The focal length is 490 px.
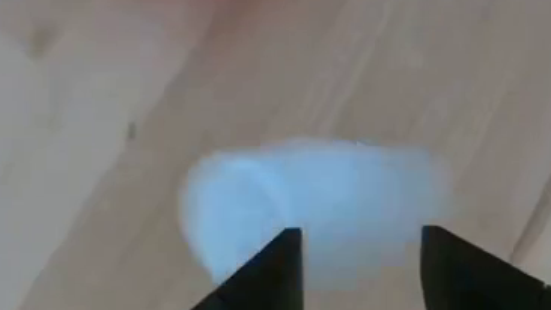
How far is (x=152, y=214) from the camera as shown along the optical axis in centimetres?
21.5

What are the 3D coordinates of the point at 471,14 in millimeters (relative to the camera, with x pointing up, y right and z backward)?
(73, 102, -246)

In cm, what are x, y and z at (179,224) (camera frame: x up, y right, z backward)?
(-3.1, -4.1, -21.7)

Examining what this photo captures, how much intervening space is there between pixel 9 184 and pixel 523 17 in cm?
25.9

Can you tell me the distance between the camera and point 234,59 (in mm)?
224

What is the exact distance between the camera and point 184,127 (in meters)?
0.219

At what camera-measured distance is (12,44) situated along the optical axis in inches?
8.21

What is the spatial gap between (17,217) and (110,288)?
0.047m

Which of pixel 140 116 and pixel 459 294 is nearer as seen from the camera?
pixel 459 294

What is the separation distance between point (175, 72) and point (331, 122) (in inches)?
2.94

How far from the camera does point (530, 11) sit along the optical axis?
25.2 centimetres

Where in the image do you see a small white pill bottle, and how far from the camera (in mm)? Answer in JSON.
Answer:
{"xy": [316, 208], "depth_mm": 228}

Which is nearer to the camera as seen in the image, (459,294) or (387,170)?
(459,294)

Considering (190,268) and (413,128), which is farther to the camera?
(413,128)

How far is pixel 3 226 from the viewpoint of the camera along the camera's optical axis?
0.674 ft

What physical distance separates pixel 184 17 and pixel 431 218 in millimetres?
151

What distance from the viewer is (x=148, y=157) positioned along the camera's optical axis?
0.216m

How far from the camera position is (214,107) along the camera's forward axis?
22.2cm
